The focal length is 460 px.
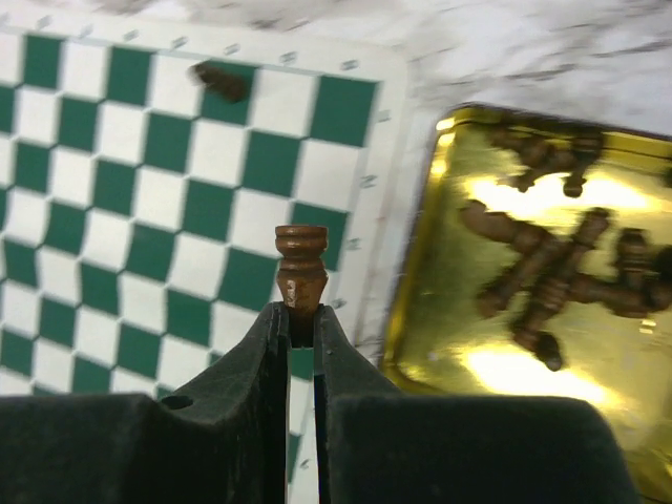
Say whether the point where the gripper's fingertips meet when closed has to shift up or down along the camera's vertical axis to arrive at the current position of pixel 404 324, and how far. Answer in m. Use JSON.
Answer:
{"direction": "down", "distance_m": 0.023}

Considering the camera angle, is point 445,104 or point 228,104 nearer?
point 445,104

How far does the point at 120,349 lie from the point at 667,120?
0.356 m

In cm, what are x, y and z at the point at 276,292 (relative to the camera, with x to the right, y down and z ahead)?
(-3.7, 2.5, 28.5)

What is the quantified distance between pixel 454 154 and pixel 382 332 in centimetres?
10.9

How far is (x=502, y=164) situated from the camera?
24.3cm

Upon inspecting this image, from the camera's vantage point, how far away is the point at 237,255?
28.9 cm

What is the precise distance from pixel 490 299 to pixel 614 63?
13.1 centimetres

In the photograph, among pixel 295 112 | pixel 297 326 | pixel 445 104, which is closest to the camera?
pixel 297 326

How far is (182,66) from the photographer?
11.21 inches

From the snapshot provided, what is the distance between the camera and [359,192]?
26.5cm

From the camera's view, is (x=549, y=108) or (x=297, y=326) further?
(x=549, y=108)

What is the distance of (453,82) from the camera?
247mm

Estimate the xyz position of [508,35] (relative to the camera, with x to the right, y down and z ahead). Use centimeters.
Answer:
(8.9, -11.2, 23.7)

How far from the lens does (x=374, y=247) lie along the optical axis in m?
0.267

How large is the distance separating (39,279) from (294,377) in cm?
21.1

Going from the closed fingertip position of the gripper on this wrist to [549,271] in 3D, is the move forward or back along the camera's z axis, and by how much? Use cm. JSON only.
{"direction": "forward", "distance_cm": 7.9}

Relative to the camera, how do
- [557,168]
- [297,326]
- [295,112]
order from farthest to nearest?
1. [295,112]
2. [557,168]
3. [297,326]

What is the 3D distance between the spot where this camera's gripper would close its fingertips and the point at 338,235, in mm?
127

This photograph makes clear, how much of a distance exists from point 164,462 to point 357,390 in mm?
45

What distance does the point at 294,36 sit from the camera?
265mm

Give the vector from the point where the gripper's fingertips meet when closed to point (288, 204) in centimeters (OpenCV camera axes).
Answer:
(-1.9, -4.9, 12.8)

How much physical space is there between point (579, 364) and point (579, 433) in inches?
9.56

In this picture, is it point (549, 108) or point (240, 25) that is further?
point (240, 25)

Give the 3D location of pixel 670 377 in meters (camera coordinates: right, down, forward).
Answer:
(0.168, 0.063, 0.233)

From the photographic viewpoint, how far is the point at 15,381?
35.3cm

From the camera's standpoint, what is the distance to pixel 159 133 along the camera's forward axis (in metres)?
0.294
